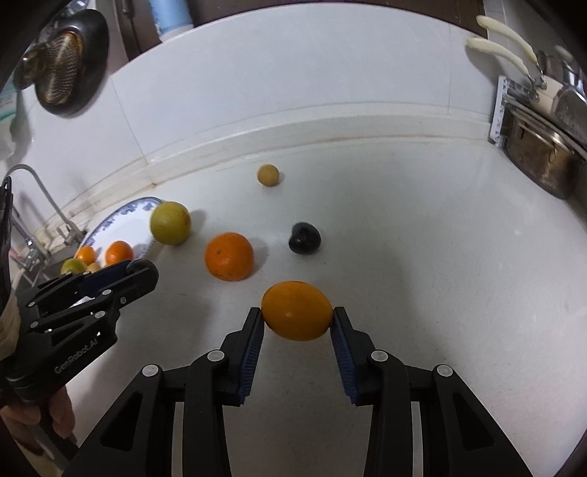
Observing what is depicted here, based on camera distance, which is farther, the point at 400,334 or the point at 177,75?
the point at 177,75

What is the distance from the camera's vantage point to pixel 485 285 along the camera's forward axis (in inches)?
5.62

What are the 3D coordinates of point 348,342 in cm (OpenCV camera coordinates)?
(2.1, 3.6, 8.6)

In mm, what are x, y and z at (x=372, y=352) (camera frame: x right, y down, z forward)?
(29, 38, 78)

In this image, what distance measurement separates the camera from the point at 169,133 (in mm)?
303

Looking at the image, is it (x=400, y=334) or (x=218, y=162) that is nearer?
(x=400, y=334)

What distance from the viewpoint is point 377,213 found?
21.5cm

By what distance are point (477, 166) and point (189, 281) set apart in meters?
0.431

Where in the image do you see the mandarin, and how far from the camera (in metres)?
[297, 310], 0.102 metres

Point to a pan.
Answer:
(543, 161)

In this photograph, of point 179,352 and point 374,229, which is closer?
point 179,352

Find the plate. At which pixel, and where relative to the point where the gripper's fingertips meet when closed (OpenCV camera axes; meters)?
[121, 217], offset (-0.299, -0.097, 0.167)

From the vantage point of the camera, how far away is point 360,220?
0.212 meters

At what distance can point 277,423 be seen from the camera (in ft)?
0.366

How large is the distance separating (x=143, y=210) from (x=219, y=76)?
0.774ft

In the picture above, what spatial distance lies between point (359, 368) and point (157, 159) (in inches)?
17.15

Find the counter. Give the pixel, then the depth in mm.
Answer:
(440, 275), 159 mm

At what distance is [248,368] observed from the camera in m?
0.078

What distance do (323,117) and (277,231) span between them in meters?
0.223

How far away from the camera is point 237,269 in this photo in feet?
0.560

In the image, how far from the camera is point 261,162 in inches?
12.68
